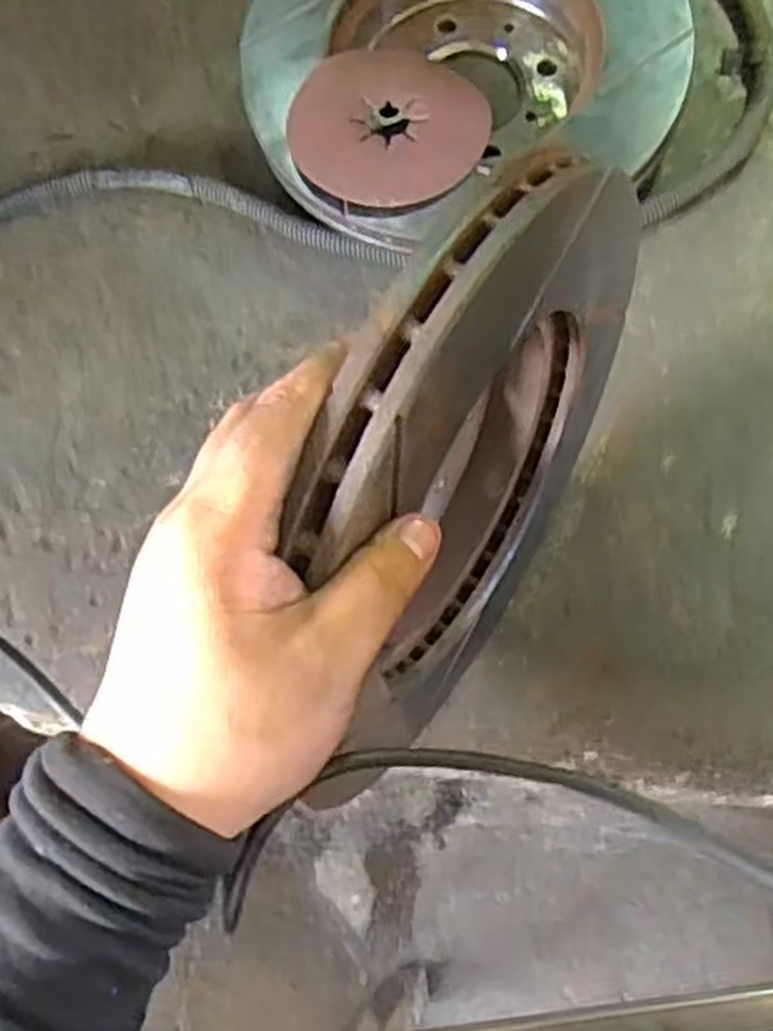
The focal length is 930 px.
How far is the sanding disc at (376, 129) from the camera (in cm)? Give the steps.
Edges: (286, 129), (491, 129)
Actual size ~ 11.3 cm
Size in the image = 491 - 286 = 205 px
Distance = focal length * actual size / size in the image = 930 * 11.3 / 205 = 51.3 cm
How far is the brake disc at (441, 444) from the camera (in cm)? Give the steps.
Edges: (619, 171), (350, 750)
Actual size ~ 23.5 cm
Size in the image = sqrt((619 - 350)**2 + (750 - 171)**2) = 638 px
Distance = focal length * actual size / size in the image = 930 * 23.5 / 638 = 34.3 cm
